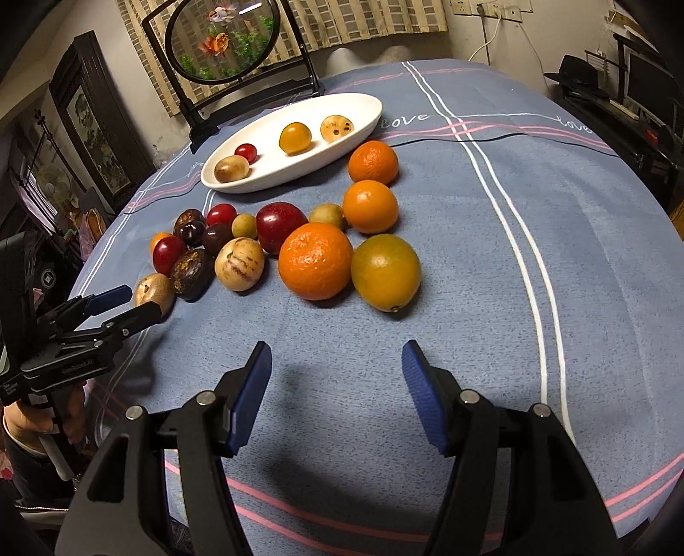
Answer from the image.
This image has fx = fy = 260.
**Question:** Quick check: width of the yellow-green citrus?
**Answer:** 36 millimetres

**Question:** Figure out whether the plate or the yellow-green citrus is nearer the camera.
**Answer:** the yellow-green citrus

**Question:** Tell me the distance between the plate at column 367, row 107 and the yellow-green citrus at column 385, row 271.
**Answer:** 290 millimetres

